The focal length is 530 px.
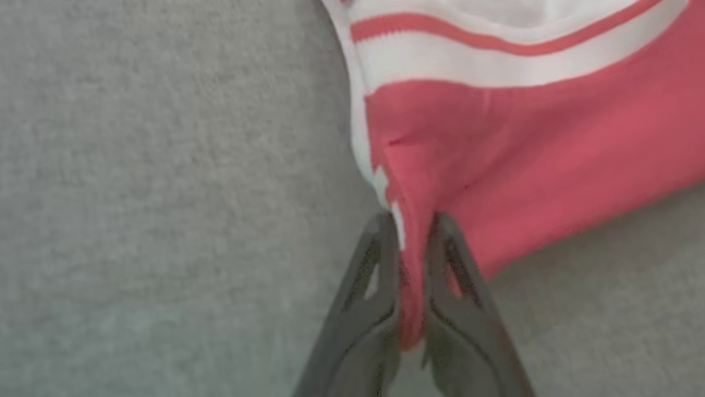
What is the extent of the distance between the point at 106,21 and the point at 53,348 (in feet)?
0.270

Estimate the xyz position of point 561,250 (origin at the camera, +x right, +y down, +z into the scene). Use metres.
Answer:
(0.054, 0.013, 0.133)

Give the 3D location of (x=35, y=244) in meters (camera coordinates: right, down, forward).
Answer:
(-0.062, 0.009, 0.111)

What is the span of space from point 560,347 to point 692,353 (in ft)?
0.128

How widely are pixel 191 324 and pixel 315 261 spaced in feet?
0.092

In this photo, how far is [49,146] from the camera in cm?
12.2

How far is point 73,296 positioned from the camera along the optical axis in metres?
0.108

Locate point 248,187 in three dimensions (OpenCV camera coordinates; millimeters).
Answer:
(-23, -3, 125)

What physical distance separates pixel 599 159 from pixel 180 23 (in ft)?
0.382

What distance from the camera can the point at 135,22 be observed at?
0.142m

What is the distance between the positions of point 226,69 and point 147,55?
19 millimetres

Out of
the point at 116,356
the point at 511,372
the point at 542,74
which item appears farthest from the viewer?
the point at 542,74

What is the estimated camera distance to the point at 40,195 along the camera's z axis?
11.6 centimetres

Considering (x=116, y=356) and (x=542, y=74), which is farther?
(x=542, y=74)

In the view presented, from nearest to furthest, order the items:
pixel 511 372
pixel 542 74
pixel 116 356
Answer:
1. pixel 511 372
2. pixel 116 356
3. pixel 542 74

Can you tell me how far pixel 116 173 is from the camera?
12.1cm

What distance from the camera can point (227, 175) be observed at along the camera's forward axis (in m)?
0.126

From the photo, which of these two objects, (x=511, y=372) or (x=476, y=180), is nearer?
(x=511, y=372)

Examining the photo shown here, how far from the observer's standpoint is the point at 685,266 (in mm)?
139

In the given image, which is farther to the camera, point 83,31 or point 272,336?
point 83,31

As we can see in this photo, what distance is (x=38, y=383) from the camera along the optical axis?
0.331 ft

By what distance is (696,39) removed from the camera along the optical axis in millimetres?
167

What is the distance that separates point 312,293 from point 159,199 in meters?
0.039
